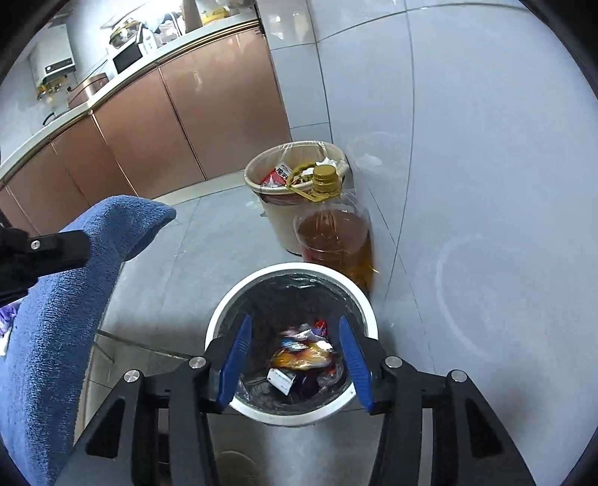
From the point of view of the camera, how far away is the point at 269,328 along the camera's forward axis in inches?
17.76

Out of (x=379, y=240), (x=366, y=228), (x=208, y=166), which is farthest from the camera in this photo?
(x=208, y=166)

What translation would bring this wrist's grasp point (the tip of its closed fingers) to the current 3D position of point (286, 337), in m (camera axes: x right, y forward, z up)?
(-0.020, 0.325, -0.123)

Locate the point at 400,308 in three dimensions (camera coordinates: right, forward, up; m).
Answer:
(0.167, 0.331, -0.077)

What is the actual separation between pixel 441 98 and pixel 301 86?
649 mm

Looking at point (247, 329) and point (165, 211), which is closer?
point (247, 329)

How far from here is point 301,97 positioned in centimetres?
61.5

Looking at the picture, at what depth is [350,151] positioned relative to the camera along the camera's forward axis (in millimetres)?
496

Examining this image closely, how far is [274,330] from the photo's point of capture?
1.524ft

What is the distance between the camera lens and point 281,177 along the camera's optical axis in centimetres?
61.3

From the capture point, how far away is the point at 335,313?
0.386 m

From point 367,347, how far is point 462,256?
0.400 ft

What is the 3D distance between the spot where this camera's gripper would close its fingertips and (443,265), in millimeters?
148

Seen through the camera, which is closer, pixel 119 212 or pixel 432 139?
pixel 432 139

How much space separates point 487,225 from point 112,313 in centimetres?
112.4

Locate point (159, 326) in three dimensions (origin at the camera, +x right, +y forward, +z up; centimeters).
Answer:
(-46.2, 65.6, -22.7)

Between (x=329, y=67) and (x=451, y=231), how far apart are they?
1.722 ft

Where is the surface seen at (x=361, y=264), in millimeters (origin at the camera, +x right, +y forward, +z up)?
(145, 490, -10)

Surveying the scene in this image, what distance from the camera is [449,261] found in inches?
6.61

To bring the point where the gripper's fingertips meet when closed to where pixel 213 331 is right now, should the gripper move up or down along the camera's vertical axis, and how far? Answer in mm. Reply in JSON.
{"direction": "down", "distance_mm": 72}

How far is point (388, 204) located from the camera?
315 millimetres

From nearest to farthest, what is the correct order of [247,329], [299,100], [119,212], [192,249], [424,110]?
1. [247,329]
2. [424,110]
3. [119,212]
4. [299,100]
5. [192,249]

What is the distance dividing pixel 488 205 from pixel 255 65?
916mm

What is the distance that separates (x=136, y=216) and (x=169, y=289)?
52.2 cm

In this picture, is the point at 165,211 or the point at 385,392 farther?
the point at 165,211

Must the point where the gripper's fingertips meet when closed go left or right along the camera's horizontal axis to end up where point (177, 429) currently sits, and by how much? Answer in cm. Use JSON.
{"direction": "left", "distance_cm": 3.2}

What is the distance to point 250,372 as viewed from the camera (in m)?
0.356
